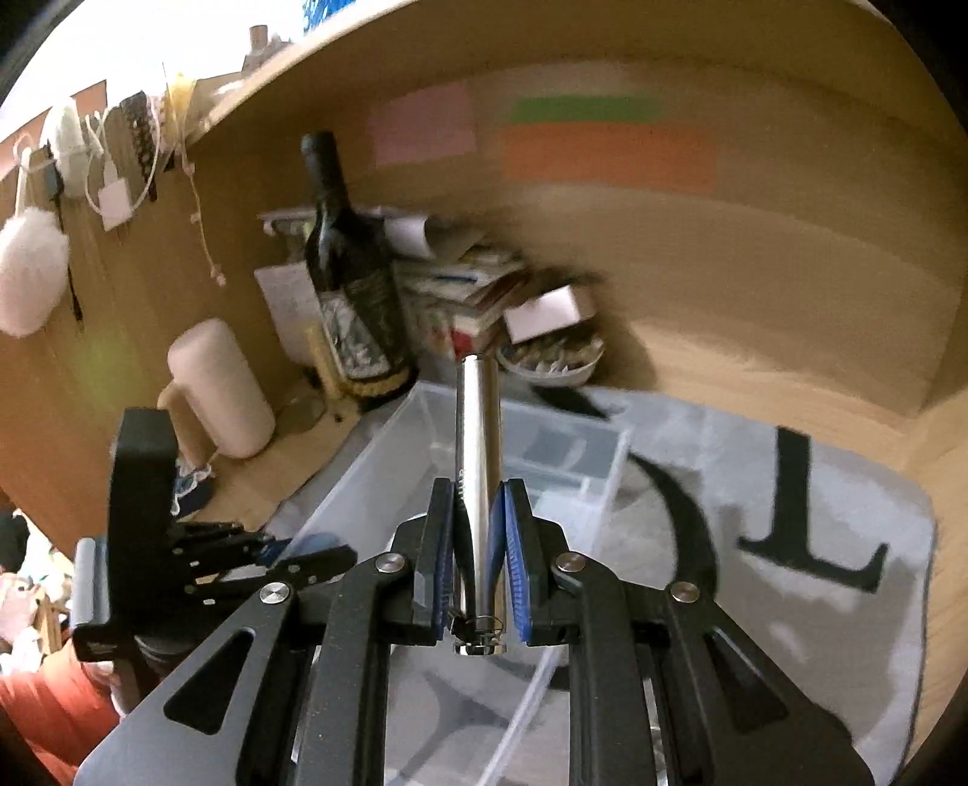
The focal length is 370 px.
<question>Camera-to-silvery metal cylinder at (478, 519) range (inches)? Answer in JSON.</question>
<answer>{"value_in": 4.2}</answer>
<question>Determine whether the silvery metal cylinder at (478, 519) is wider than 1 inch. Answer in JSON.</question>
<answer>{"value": false}</answer>
